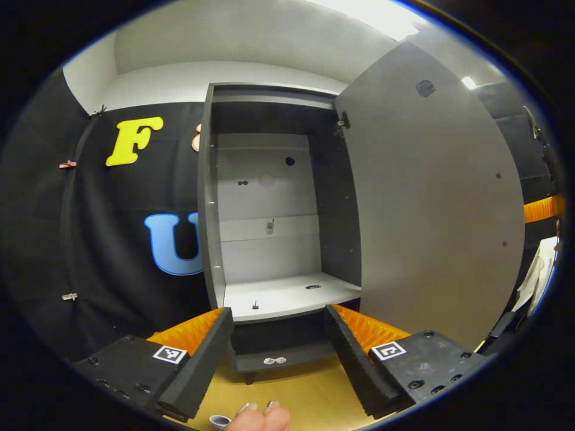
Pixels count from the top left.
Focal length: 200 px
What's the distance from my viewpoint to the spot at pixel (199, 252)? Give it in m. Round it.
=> 0.74 m
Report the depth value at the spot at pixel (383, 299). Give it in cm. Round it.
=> 35 cm
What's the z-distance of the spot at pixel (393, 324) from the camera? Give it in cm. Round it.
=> 31 cm
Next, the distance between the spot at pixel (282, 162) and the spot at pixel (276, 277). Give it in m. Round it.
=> 0.48 m
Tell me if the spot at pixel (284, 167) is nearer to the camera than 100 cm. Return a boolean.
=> True
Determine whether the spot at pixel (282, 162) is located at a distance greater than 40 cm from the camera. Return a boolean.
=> True
